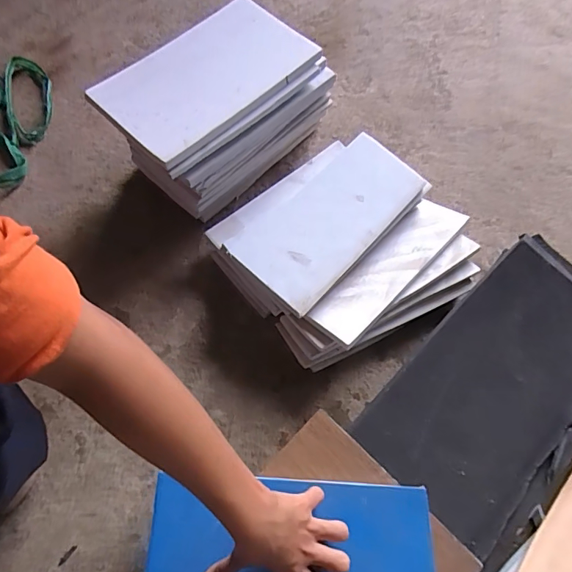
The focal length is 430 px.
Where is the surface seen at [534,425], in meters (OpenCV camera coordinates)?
(0.297, 0.168, 0.560)

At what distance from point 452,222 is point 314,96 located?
0.27 meters

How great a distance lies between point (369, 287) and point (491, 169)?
359 mm

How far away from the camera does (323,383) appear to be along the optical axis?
601 mm

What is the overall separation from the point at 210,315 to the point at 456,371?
0.33 metres

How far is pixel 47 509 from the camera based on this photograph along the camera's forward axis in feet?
1.64

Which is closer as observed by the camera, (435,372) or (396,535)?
(396,535)

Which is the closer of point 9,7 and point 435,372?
point 435,372

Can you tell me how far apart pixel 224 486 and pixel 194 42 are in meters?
0.54

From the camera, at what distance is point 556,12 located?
100.4 cm

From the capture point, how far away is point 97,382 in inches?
9.69

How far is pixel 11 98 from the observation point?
699mm

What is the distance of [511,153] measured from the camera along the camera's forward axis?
792 millimetres

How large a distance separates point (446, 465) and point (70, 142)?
722 mm

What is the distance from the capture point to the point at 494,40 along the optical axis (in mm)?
933

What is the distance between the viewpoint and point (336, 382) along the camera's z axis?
1.979 ft

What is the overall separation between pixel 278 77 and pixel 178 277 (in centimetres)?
30.7

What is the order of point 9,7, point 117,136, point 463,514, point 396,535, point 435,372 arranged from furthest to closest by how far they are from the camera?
point 9,7
point 117,136
point 435,372
point 463,514
point 396,535

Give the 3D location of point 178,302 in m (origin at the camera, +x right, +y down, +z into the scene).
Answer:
(-0.158, 0.023, 0.618)

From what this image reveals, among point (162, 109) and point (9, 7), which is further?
point (9, 7)

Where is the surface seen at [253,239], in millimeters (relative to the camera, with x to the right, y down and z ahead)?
(-46, -64, 588)

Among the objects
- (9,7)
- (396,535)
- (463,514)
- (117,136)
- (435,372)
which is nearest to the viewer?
(396,535)

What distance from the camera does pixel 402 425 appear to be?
538 mm
